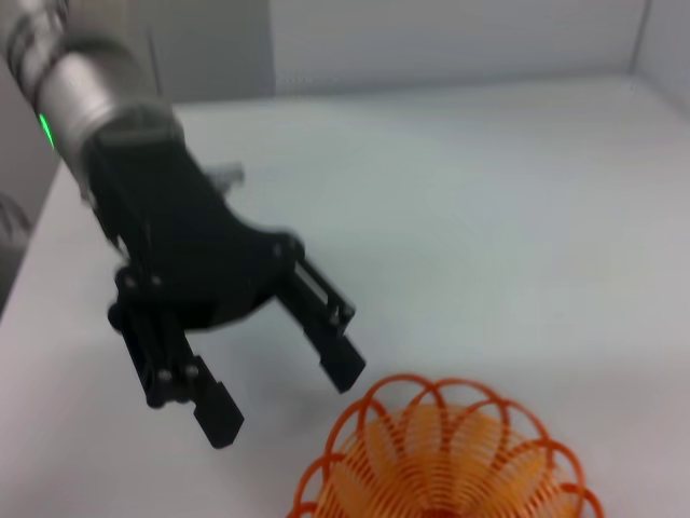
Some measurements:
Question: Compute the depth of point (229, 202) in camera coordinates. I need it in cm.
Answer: Approximately 53.6 centimeters

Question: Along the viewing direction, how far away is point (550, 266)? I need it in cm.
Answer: Approximately 46.2 centimeters

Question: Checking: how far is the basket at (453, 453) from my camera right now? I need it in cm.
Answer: Approximately 31.7 centimeters

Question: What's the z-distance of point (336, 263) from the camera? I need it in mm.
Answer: Approximately 468 millimeters

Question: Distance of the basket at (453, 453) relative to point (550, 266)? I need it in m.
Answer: Approximately 0.193 meters

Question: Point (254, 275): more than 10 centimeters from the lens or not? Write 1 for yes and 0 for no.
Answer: 1

